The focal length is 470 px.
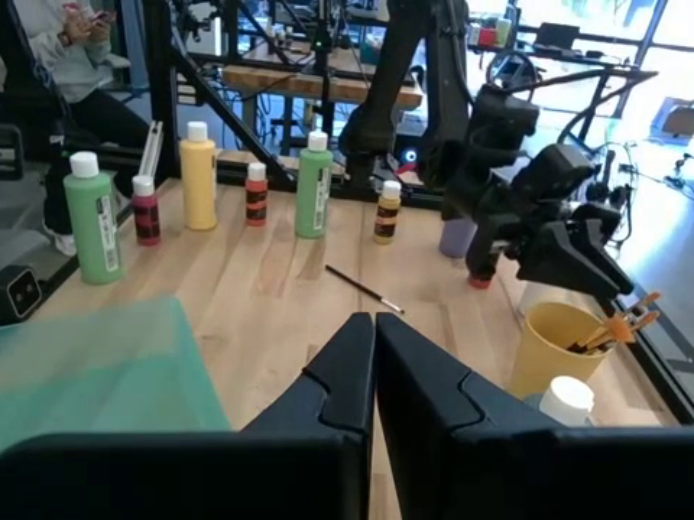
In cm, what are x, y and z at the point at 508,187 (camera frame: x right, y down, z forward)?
(15.6, -7.1, 46.0)

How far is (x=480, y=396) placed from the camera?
67 millimetres

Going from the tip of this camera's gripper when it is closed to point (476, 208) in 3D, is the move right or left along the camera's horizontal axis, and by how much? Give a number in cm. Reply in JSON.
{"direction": "right", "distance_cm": 12.3}

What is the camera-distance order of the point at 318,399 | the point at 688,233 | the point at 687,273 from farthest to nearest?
1. the point at 688,233
2. the point at 687,273
3. the point at 318,399

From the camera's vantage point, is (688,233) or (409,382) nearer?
(409,382)

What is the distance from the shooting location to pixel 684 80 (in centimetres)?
437.6

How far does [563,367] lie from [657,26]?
4.404 m

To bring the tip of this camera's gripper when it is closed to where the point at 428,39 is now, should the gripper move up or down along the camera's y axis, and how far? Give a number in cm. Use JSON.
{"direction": "up", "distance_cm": 28.4}

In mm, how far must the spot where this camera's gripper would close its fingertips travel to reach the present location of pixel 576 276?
348

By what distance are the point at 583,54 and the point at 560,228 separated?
12.759 ft

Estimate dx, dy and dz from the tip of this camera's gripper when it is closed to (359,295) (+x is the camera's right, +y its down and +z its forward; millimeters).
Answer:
(8, 29, 526)

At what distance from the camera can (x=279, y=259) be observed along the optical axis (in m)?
0.687

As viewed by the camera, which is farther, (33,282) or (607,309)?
(33,282)

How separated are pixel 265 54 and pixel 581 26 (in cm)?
292.0

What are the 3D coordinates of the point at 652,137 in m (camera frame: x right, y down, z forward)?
(3.002, -1.199, 4.638)

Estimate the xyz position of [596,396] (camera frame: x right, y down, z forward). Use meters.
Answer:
(0.275, 0.151, 0.523)

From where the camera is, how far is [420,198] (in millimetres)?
902

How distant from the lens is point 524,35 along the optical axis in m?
3.577

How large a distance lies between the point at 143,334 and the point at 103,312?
0.151ft

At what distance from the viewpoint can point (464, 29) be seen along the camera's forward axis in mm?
556

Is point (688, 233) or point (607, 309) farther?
point (688, 233)

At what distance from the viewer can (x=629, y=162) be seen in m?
2.742

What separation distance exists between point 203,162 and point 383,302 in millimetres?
325

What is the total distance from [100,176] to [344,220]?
15.60 inches

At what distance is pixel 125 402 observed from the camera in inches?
17.33

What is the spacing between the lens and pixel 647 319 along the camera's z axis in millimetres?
423

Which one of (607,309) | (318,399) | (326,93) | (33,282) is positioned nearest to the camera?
(318,399)
